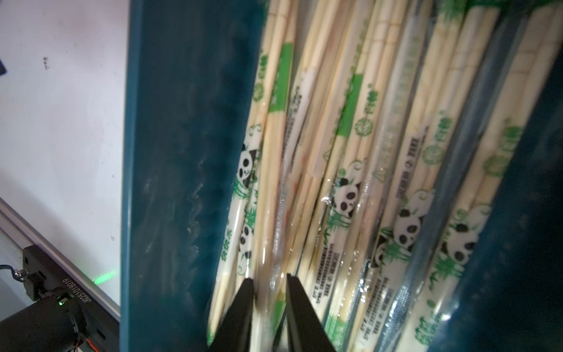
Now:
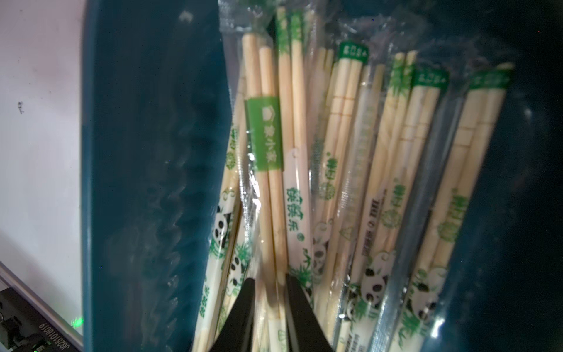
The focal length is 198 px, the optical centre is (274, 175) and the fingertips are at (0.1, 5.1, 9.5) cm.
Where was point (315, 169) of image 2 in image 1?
[353, 104]
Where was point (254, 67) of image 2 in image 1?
out of view
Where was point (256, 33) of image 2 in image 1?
out of view
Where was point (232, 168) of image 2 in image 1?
[259, 100]
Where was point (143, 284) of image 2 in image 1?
[165, 229]
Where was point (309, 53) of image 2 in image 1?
out of view
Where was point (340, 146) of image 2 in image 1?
[381, 77]
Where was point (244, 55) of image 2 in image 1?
out of view
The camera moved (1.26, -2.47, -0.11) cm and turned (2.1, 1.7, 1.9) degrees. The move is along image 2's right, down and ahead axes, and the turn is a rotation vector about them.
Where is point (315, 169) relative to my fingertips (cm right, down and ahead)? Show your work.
Match in image 1: (353, 104)
Lens distortion: small
Without the rotation = (353, 104) rotated by (-2.1, -1.7, -1.9) degrees = (343, 110)
Disparity in y = 110 - 169 = -59 px
Pixels from centre = 110 - 175 = -65 px
Depth = (focal length × move down - pixels from centre × move ahead) / disparity = (198 × (-2.47) - (-65) × (-0.11)) / (-59) = (-489.06 - 7.15) / (-59) = -496.21 / (-59) = 8.4 cm
Right of the camera = (x - centre x) × depth / focal length = (315 - 274) × 8.4 / 198 = 1.7 cm
Down from the camera = (y - centre y) × depth / focal length = (169 - 175) × 8.4 / 198 = -0.3 cm
Offset = (right, down, depth) - fingertips = (1.7, -0.3, 8.4) - (0.1, 5.1, 9.5) = (1.6, -5.4, -1.1) cm
Is that point where the fingertips would close? no
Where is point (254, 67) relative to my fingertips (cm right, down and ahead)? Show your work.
Match in image 1: out of view, so can't triangulate
Depth by eye ≈ 7.5 cm
Right of the camera ≈ -0.7 cm
Down from the camera ≈ -3.8 cm
Offset = (right, down, depth) - fingertips = (-0.7, -3.8, 7.5) - (0.1, 5.1, 9.5) = (-0.8, -8.9, -2.0) cm
Is that point where the fingertips would close? no
